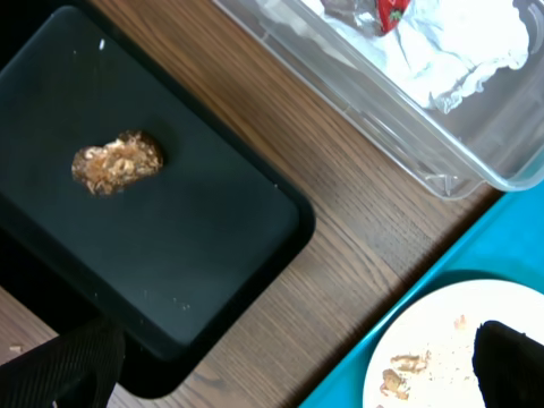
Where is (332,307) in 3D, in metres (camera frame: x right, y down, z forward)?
(0.051, 0.086, 0.301)

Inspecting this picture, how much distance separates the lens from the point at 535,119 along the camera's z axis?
0.910 ft

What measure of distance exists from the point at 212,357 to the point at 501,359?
0.868 feet

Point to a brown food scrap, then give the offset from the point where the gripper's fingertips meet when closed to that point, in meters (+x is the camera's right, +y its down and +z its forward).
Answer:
(116,164), offset (-0.122, -0.063, 0.188)

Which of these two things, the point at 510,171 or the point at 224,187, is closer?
the point at 510,171

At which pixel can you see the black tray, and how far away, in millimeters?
(175,249), 304 millimeters

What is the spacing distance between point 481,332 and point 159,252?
258 mm

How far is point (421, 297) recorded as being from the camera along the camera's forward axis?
29.4 cm

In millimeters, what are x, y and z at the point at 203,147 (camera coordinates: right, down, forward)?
(-54, -45, 300)

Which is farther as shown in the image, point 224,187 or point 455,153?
point 224,187

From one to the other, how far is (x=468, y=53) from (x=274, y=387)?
309 millimetres

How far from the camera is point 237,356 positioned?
12.03 inches

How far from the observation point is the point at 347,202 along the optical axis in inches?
11.72

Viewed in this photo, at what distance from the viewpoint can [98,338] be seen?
8.7cm

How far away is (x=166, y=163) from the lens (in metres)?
0.302

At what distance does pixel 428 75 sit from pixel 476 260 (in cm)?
15.5

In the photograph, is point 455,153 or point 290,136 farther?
point 290,136

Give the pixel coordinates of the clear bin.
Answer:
(424, 79)

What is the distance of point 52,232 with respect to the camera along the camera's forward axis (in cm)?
30.7

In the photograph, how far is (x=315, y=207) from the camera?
0.981ft
